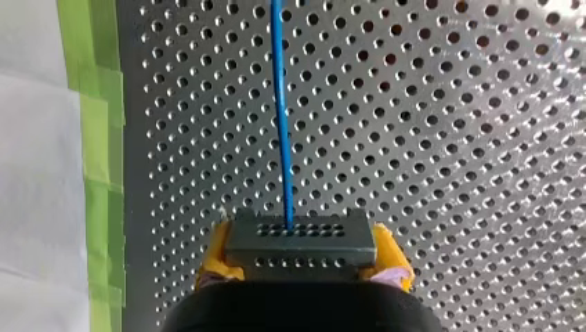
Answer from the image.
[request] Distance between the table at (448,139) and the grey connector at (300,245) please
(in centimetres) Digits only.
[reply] 24.5
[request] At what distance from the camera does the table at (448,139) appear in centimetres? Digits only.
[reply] 32.4
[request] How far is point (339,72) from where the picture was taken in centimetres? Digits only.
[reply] 31.6
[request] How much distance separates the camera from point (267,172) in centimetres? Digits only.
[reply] 36.2
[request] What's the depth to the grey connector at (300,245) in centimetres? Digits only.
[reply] 11.5
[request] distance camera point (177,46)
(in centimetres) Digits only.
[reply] 32.8
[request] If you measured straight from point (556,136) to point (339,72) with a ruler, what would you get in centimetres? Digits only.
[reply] 16.8
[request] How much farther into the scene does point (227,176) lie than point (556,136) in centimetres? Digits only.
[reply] 6.4
